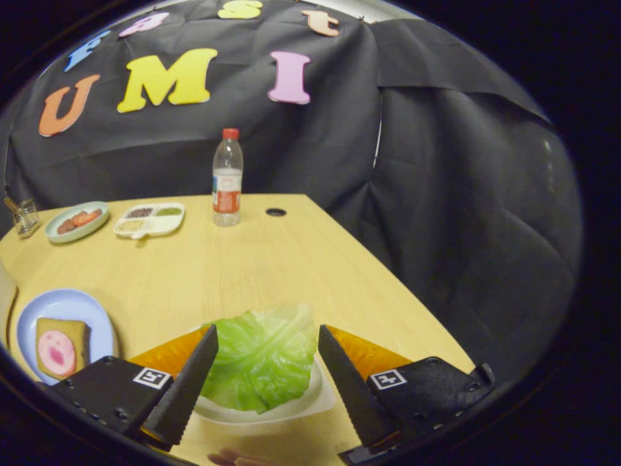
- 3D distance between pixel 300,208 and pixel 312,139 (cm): 38.2
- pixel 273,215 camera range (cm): 51.9
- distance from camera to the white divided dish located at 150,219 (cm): 35.8
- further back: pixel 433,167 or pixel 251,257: pixel 433,167
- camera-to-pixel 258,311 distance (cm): 23.9
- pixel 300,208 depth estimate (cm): 59.0
